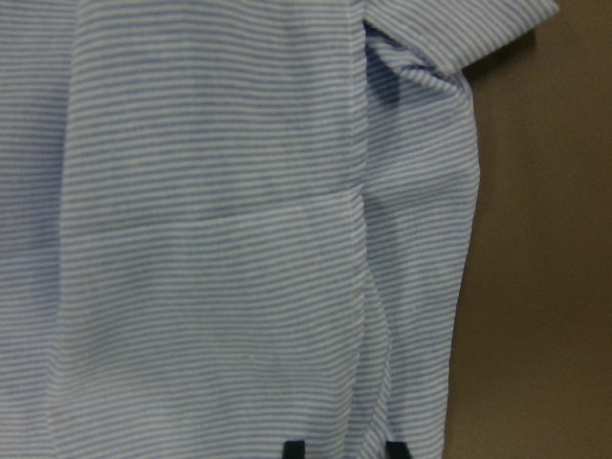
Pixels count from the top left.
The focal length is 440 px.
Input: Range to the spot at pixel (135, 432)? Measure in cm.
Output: 14.8
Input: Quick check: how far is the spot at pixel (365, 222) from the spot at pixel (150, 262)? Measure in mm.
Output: 77
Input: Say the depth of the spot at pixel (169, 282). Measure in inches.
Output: 5.5
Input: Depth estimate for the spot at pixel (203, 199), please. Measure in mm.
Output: 136
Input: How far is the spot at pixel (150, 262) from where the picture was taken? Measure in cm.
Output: 13.8
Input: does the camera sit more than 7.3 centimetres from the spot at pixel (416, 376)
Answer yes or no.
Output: Yes
